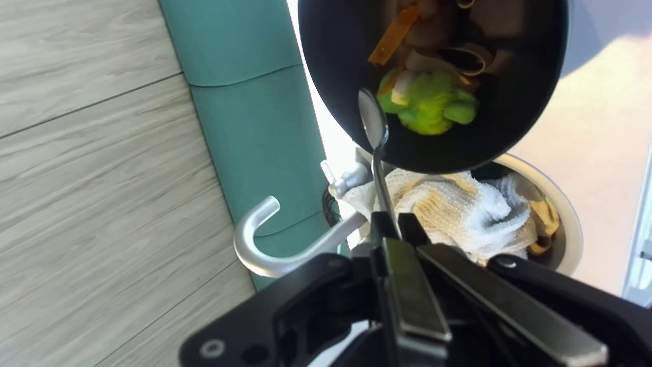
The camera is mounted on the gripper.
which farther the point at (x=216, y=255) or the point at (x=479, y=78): The point at (x=216, y=255)
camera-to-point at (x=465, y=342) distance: 73 mm
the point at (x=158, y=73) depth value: 1407 mm
